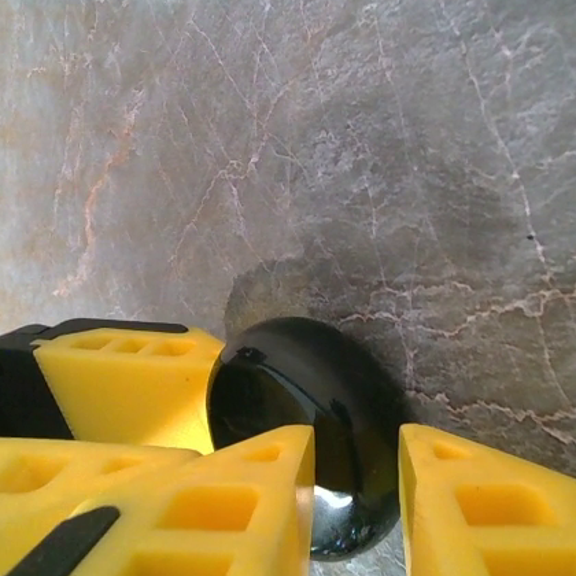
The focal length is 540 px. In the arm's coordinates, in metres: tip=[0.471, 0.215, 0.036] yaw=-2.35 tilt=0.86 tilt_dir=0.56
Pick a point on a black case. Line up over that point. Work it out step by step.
Black case: at (290, 376)
Spot straight below the gripper: (358, 448)
Gap right in the picture ≈ -0.013 m
Gap up in the picture ≈ 0.010 m
Picture right, in the arm's axes = (cos(yaw), sin(yaw)) = (cos(-2.35), sin(-2.35)) = (-0.703, -0.711)
Picture up, in the arm's axes = (-sin(yaw), cos(yaw)) = (0.711, -0.703)
Move = gap right × picture right + gap up × picture up = -0.013 × (-0.703, -0.711) + 0.010 × (0.711, -0.703) = (0.016, 0.002) m
New position = tip + move = (0.471, 0.215) + (0.016, 0.002) = (0.487, 0.217) m
Length of the move = √(0.016² + 0.002²) = 0.016 m
Lined up already (within 0.02 m)? 0.016 < 0.02, so yes
